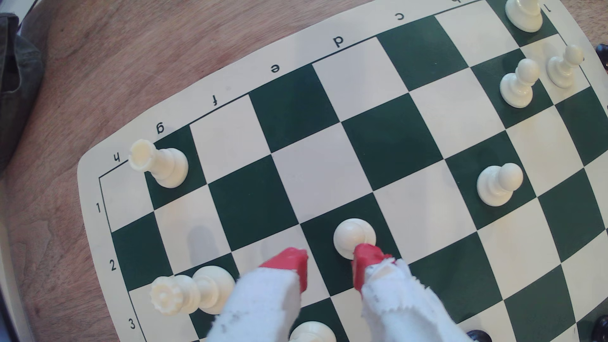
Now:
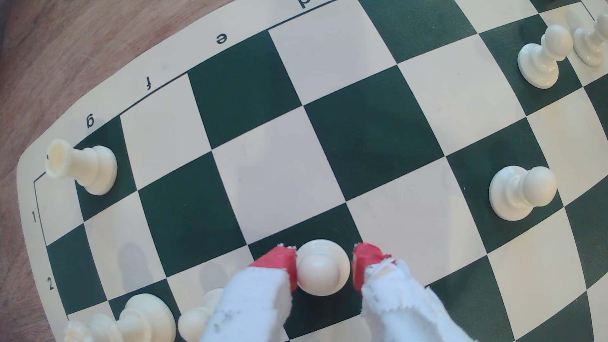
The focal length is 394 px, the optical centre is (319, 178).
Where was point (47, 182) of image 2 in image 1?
[115, 178]
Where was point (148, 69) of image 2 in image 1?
[213, 89]
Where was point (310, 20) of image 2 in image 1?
[344, 57]
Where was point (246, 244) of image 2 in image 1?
[298, 223]
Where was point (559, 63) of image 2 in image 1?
[532, 87]
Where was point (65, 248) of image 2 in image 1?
[132, 233]
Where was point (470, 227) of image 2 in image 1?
[463, 210]
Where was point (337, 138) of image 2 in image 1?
[366, 146]
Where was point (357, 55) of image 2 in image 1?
[380, 85]
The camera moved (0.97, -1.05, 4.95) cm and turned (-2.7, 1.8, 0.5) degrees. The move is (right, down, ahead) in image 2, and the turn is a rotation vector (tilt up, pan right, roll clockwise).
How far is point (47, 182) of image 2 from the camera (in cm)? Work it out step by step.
Same point in image 1: (115, 178)
Lens distortion: too large to triangulate
Estimated depth ≈ 15.2 cm
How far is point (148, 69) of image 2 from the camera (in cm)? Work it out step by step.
Same point in image 1: (213, 89)
Lens distortion: too large to triangulate
Estimated depth ≈ 14.9 cm
